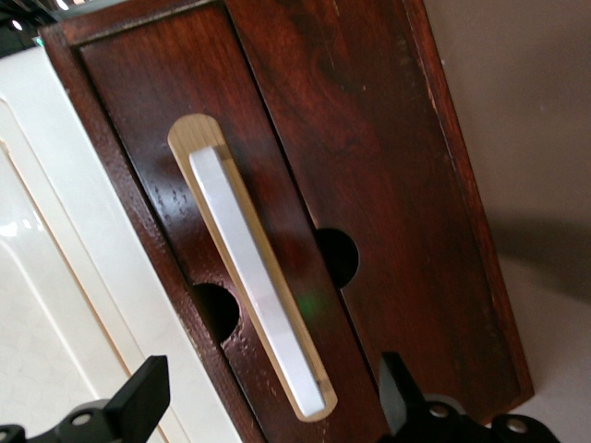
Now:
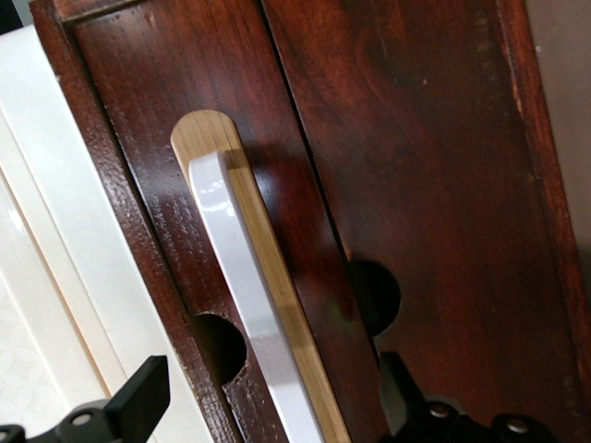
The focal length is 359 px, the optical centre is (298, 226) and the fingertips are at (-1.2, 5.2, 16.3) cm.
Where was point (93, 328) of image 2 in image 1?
[105, 302]
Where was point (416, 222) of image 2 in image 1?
[366, 195]
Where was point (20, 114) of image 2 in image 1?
[33, 123]
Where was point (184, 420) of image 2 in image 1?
[190, 376]
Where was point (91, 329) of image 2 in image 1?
[103, 303]
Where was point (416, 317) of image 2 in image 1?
[371, 270]
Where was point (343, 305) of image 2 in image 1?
[314, 267]
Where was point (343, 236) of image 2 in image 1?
[310, 210]
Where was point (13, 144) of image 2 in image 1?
[27, 148]
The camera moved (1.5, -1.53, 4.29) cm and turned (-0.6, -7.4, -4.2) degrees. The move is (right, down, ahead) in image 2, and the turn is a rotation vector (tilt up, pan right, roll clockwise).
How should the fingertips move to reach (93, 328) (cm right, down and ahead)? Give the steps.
In image 1: (105, 302)
Lens distortion: small
With the camera's turn undone = (105, 302) rotated by (0.6, 7.4, 4.2) degrees = (157, 282)
Disparity in x = 157 - 93 = 64 px
Pixels from centre = 157 - 298 = -141 px
Depth = (focal length * move right - pixels from centre * move ahead) / disparity = (359 * 1.5 - (-141) * 4.29) / 64 = (538.5 - (-604.89)) / 64 = 1143.39 / 64 = 17.9 cm
Right of the camera = (x - centre x) * depth / focal length = (93 - 298) * 17.9 / 359 = -10.2 cm
Down from the camera = (y - centre y) * depth / focal length = (328 - 226) * 17.9 / 359 = 5.1 cm
From the fingertips = (right, down, depth) - fingertips = (-10.2, 5.1, 17.9) - (-1.2, 5.2, 16.3) = (-9.0, -0.1, 1.6) cm
Between the fingers? no
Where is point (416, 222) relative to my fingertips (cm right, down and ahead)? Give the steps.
In image 1: (366, 195)
Lens distortion: small
With the camera's turn undone = (366, 195) rotated by (0.6, 7.4, 4.2) degrees = (418, 197)
Disparity in y = 197 - 222 = -25 px
Pixels from centre = 197 - 226 = -29 px
Depth = (focal length * move down - pixels from centre * move ahead) / disparity = (359 * (-1.53) - (-29) * 4.29) / (-25) = (-549.27 - (-124.41)) / (-25) = -424.86 / (-25) = 17.0 cm
Right of the camera = (x - centre x) * depth / focal length = (416 - 298) * 17.0 / 359 = 5.6 cm
Down from the camera = (y - centre y) * depth / focal length = (222 - 226) * 17.0 / 359 = -0.2 cm
From the fingertips = (right, down, depth) - fingertips = (5.6, -0.2, 17.0) - (-1.2, 5.2, 16.3) = (6.8, -5.4, 0.7) cm
Between the fingers? no
